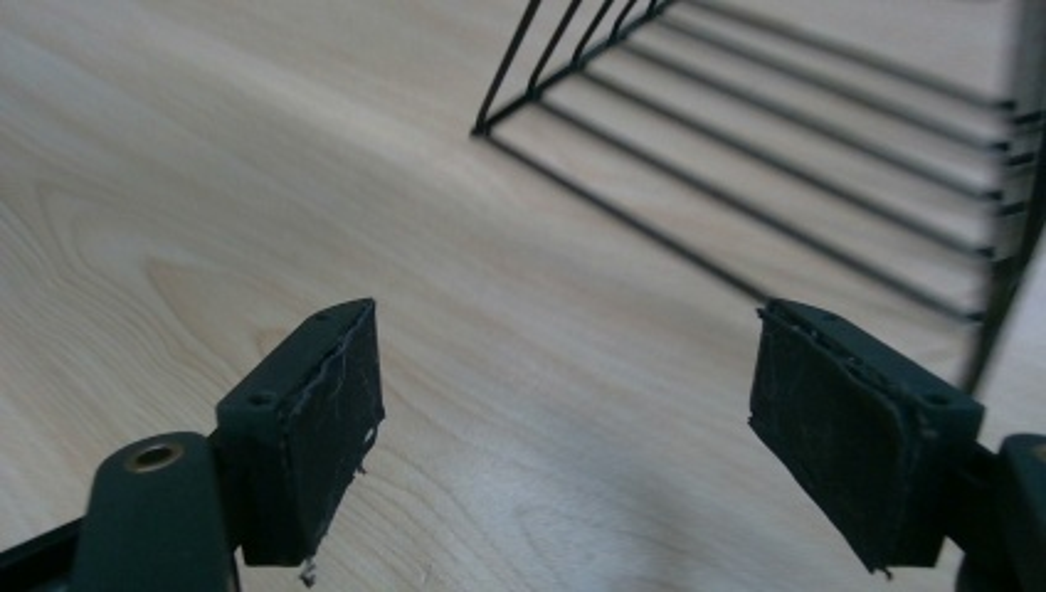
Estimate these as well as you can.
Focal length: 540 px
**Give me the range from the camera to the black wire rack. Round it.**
0.21 m

